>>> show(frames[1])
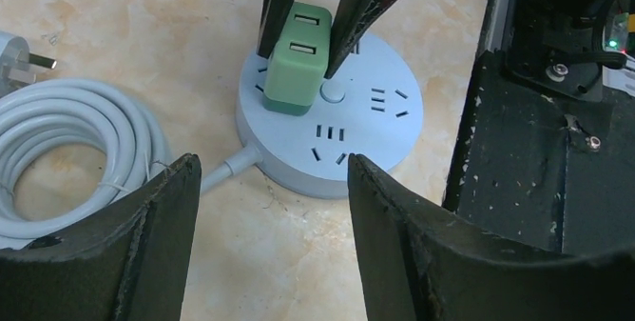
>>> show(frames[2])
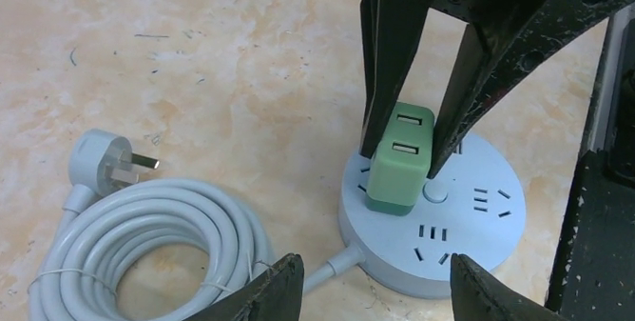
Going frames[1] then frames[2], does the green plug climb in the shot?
no
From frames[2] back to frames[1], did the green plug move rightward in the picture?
no
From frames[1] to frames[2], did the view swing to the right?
no
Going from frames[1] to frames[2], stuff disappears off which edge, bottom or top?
bottom
